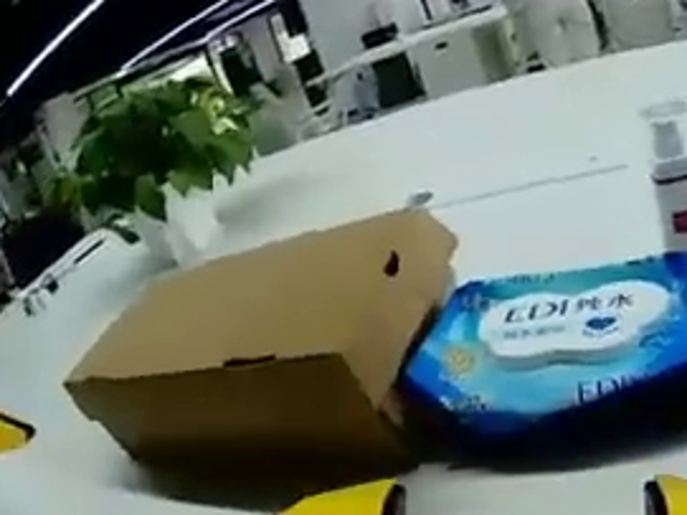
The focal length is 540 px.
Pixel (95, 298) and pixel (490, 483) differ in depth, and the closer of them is pixel (490, 483).
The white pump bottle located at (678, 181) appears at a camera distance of 25.7 centimetres.
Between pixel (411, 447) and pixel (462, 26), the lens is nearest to pixel (411, 447).
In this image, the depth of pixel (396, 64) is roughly 439.5 centimetres.
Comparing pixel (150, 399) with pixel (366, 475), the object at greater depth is pixel (150, 399).
